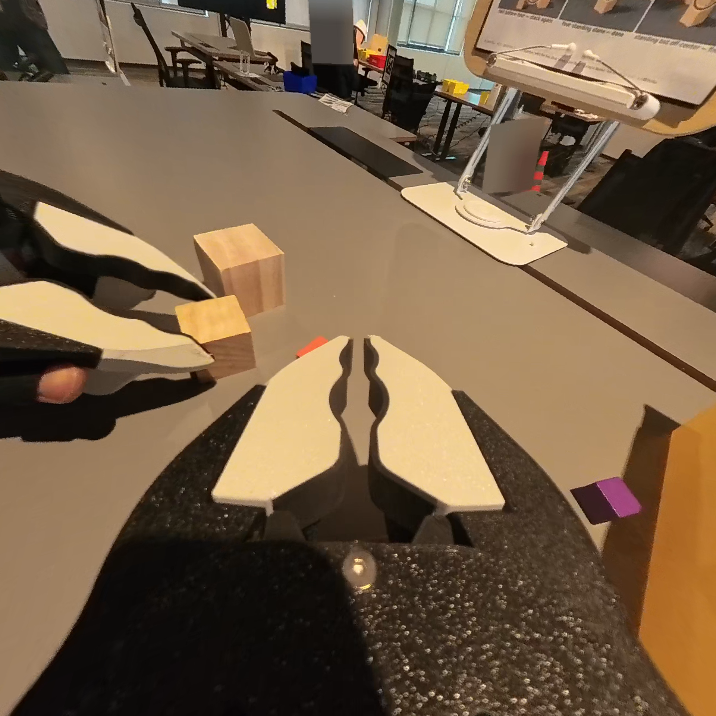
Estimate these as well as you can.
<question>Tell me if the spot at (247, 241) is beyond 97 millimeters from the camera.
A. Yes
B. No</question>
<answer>A</answer>
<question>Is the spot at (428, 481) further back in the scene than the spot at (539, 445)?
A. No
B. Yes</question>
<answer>A</answer>
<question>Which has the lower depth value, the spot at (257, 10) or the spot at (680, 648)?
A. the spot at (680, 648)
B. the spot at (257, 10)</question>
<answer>A</answer>
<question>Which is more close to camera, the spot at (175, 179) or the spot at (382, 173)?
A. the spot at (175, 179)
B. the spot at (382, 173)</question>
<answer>A</answer>
